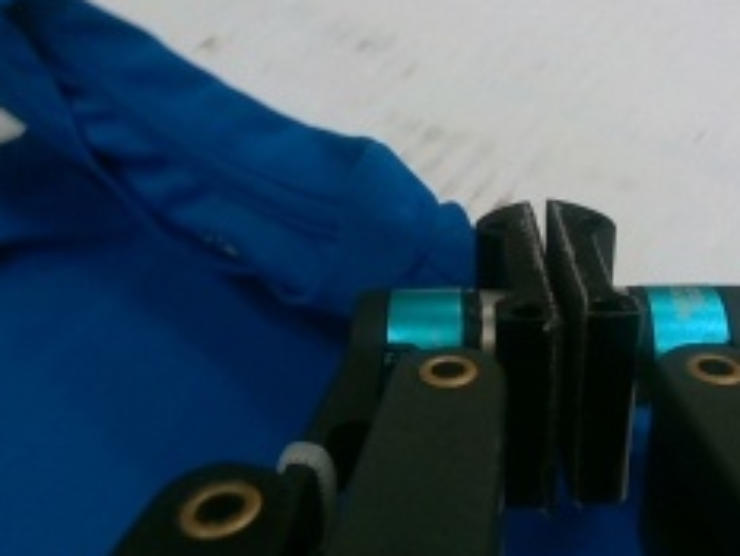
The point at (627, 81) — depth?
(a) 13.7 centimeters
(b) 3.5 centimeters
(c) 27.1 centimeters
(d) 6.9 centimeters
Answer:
(c)
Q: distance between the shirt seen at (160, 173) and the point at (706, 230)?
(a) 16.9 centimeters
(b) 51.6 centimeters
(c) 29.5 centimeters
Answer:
(a)
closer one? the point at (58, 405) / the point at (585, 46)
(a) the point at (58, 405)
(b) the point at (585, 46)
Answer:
(a)
